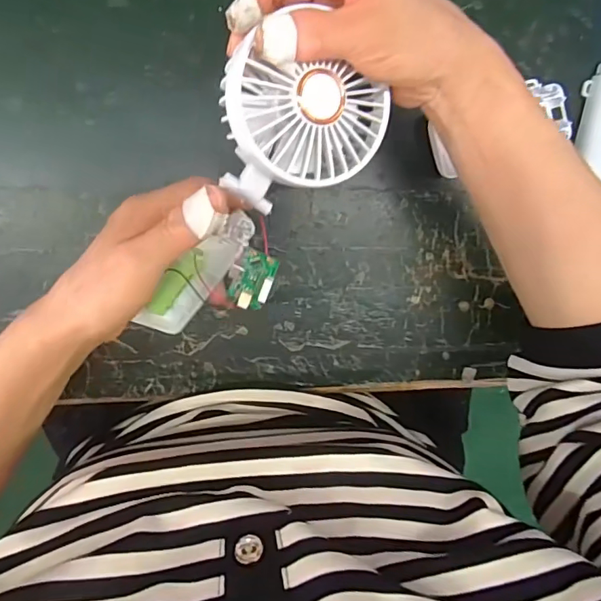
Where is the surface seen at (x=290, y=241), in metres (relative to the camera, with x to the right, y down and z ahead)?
(-0.007, -0.042, 0.337)

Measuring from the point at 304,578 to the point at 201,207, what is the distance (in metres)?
0.16

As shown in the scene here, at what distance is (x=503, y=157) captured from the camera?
0.815 feet

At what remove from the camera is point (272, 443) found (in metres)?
0.27

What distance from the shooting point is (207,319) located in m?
0.34

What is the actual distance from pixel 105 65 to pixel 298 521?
0.950 feet

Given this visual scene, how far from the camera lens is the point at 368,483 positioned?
0.26 m

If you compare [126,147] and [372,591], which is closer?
[372,591]

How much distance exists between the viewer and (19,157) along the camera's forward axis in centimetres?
30.3

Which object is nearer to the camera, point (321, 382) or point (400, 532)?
point (400, 532)

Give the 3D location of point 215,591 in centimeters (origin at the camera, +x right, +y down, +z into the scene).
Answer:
(-3.5, 11.5, 20.5)

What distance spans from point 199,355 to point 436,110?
21.7 cm

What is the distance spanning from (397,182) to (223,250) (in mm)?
134

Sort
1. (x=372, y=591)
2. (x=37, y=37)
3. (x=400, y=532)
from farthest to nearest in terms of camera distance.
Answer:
1. (x=37, y=37)
2. (x=400, y=532)
3. (x=372, y=591)

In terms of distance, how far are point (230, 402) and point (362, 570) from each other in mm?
147

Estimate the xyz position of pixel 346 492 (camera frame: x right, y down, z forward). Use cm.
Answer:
(2.2, 9.2, 25.1)

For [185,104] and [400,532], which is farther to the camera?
[185,104]

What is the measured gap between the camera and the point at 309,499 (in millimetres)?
243

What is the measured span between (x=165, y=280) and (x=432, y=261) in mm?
187

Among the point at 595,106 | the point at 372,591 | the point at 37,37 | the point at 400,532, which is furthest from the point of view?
the point at 595,106

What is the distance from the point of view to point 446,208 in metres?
0.35

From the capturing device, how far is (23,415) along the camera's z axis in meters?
0.27

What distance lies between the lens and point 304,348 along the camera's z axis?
35.1 cm
